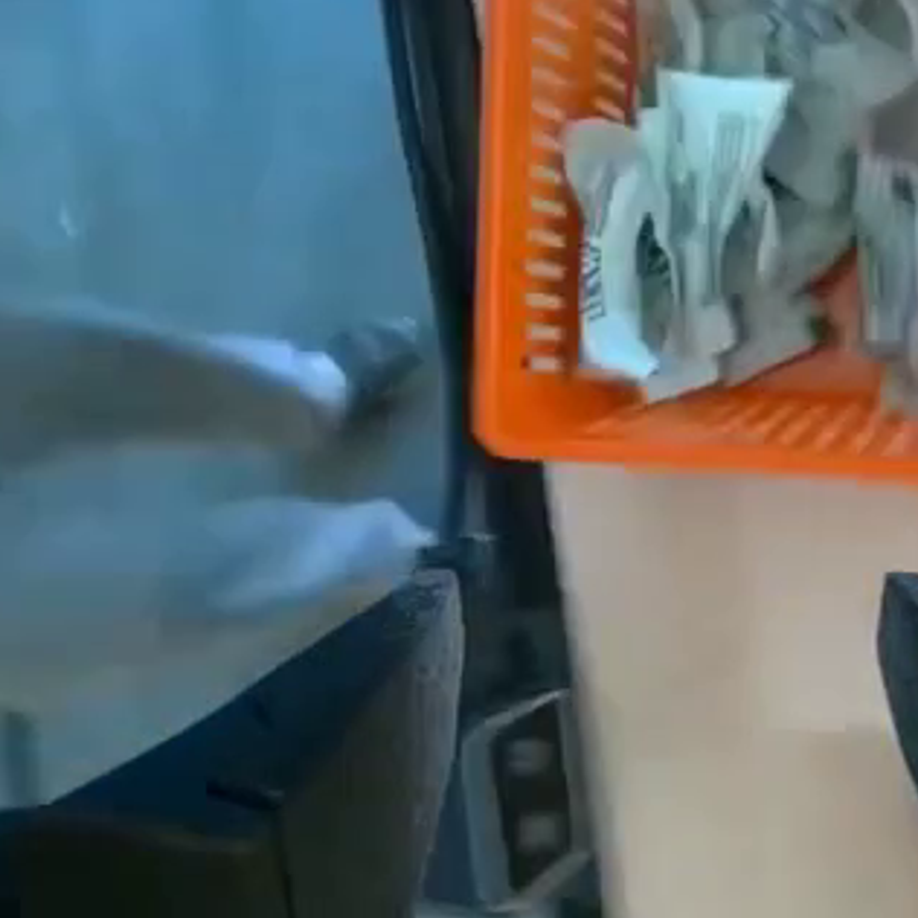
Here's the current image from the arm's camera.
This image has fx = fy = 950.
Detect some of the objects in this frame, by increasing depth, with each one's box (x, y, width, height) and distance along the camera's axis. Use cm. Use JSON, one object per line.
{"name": "small clear plastic packet", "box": [767, 32, 151, 177], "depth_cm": 19.7}
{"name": "small clear plastic packet", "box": [659, 73, 131, 284], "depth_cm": 20.0}
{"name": "small clear plastic packet", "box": [564, 119, 107, 262], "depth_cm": 21.0}
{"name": "small clear plastic packet", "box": [636, 107, 84, 297], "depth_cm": 22.0}

